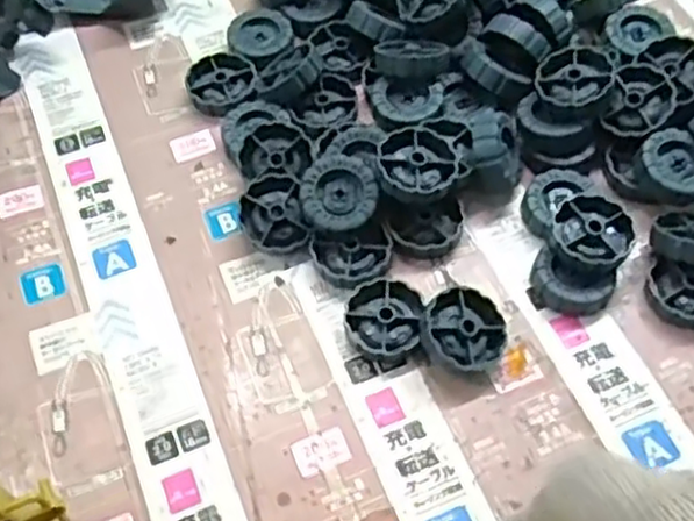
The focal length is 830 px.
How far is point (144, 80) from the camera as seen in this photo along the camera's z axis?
0.49 m

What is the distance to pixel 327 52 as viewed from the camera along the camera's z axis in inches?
18.84

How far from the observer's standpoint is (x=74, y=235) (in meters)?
0.43

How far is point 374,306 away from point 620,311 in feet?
0.39

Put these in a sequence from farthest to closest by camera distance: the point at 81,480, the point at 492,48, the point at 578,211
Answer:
the point at 492,48
the point at 578,211
the point at 81,480

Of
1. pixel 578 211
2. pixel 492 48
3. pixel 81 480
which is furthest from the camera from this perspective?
pixel 492 48

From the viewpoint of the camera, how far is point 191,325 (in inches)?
15.77

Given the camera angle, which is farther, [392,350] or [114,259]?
[114,259]

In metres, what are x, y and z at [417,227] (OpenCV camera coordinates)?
(0.035, -0.017, 0.414)

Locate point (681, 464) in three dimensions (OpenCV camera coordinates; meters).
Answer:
(0.145, 0.088, 0.357)

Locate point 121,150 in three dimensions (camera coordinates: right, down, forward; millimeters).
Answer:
(-125, -61, 460)

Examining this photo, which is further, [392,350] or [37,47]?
[37,47]

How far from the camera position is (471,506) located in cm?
35.0

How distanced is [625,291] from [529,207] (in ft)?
0.20

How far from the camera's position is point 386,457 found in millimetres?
363

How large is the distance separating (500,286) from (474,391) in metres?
0.06

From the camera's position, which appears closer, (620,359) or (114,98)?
(620,359)

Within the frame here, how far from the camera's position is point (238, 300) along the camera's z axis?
0.41 metres

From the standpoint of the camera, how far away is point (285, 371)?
386 mm

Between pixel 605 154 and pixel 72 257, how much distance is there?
28.1 cm

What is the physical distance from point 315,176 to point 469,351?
0.371 feet

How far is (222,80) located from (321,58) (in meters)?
0.06

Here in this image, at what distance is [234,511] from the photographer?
0.35m
